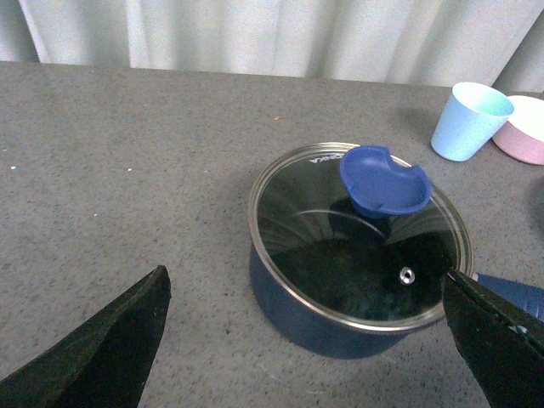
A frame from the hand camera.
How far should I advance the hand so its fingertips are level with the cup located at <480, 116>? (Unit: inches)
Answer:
12.6 inches
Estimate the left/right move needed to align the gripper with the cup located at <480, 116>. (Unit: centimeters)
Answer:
right by 23.9 centimeters
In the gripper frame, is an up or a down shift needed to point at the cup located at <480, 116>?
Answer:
down
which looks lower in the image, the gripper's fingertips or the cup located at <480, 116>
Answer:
the gripper's fingertips
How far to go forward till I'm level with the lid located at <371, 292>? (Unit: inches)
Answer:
3.4 inches
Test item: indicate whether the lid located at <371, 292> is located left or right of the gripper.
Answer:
right
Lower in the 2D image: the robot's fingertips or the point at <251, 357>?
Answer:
the point at <251, 357>
